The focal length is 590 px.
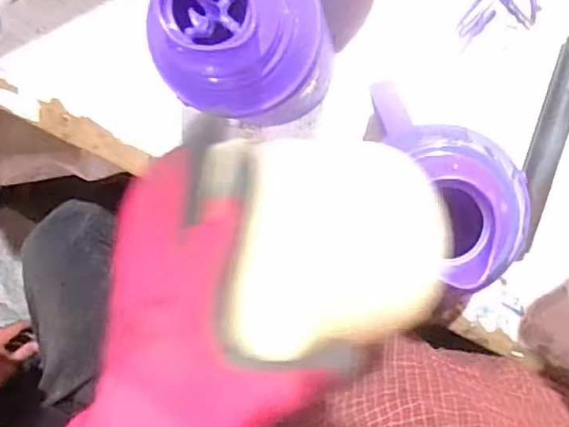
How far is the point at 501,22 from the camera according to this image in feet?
1.980

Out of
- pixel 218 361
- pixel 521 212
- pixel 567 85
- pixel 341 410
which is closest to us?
pixel 218 361

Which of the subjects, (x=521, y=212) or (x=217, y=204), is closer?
(x=217, y=204)

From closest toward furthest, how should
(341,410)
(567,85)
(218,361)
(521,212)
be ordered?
(218,361) < (521,212) < (341,410) < (567,85)

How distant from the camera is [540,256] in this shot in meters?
0.621

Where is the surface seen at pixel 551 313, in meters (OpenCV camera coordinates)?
(0.295, 0.110, 0.630)

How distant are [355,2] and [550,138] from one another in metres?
0.256

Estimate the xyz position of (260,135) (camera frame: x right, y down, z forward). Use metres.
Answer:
(-0.025, -0.090, 0.673)

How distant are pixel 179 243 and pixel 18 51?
21.04 inches

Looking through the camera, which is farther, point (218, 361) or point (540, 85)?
point (540, 85)

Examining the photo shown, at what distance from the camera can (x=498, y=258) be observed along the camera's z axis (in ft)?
1.431

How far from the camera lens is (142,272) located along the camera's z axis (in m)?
0.287

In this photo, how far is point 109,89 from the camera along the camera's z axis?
0.695 meters

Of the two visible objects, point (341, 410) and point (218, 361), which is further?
point (341, 410)

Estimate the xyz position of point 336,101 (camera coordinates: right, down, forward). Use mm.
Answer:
(60, -125, 648)

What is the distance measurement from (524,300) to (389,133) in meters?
0.271

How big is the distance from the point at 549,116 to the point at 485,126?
0.217 feet

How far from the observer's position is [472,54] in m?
0.618

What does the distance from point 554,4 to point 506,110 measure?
0.389ft

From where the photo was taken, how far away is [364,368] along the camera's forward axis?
0.549 metres

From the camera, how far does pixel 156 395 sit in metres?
0.271

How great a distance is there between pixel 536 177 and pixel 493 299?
0.141 meters

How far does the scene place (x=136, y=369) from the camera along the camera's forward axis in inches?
10.82
